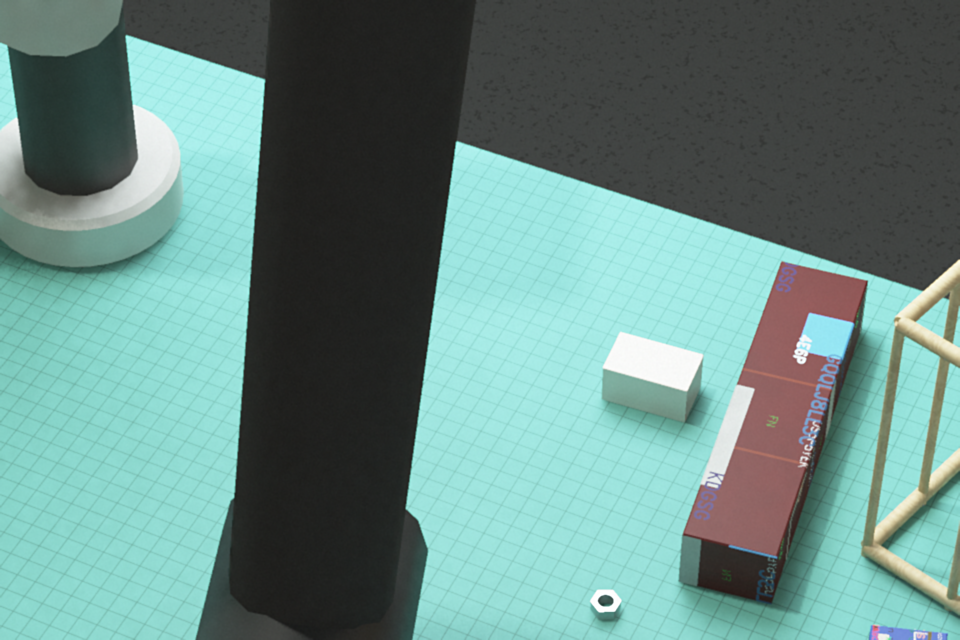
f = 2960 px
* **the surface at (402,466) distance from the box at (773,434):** 0.3 m
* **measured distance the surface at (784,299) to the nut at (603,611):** 0.2 m
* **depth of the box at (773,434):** 1.5 m
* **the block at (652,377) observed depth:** 1.5 m
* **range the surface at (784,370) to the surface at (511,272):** 0.2 m
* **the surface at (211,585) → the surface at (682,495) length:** 0.3 m
